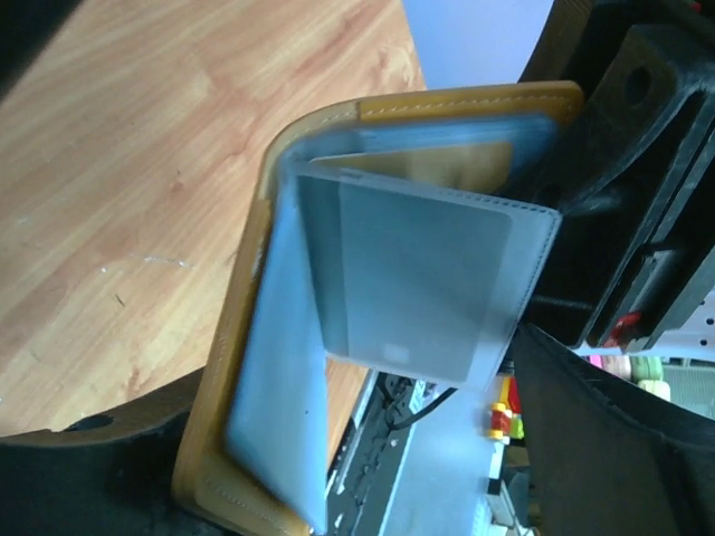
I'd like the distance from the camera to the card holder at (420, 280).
11.5 cm
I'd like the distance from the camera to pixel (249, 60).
33.8 cm
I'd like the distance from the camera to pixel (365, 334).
13.2 cm
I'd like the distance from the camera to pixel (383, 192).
9.7 cm
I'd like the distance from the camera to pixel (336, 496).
42.5 cm
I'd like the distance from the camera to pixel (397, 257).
11.1 cm
